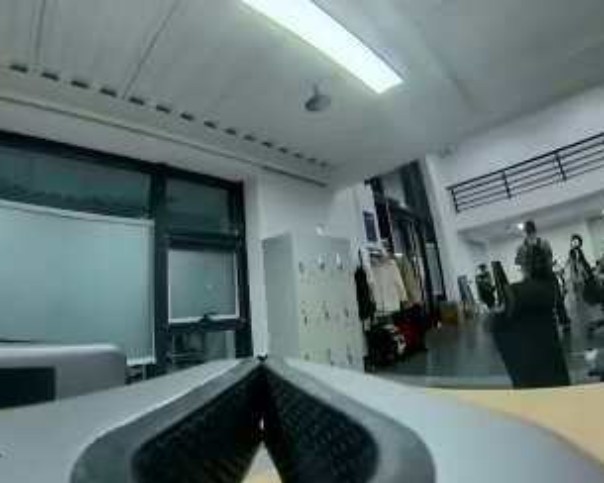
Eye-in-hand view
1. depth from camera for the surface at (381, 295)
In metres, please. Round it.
I'd say 3.80 metres.
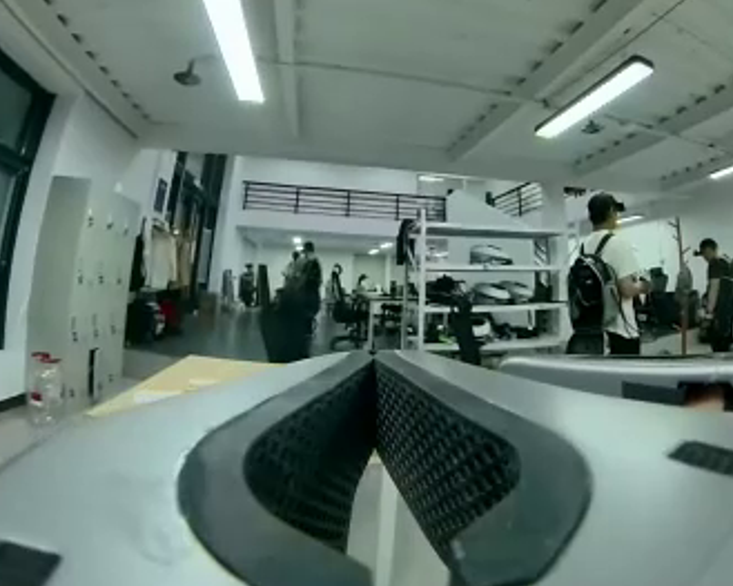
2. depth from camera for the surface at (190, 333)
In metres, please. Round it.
I'd say 4.71 metres.
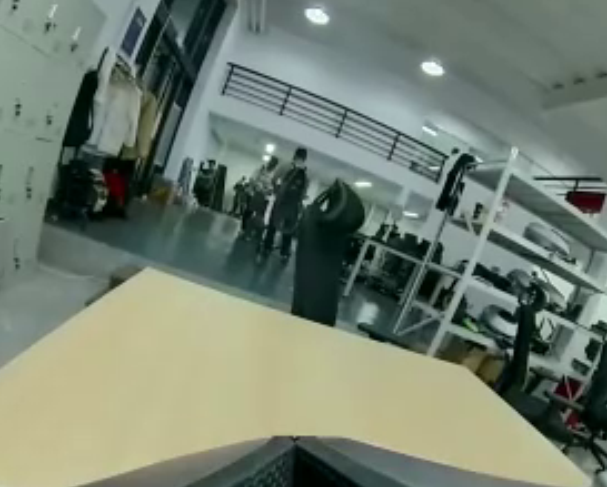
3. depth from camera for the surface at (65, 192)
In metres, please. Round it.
I'd say 2.51 metres.
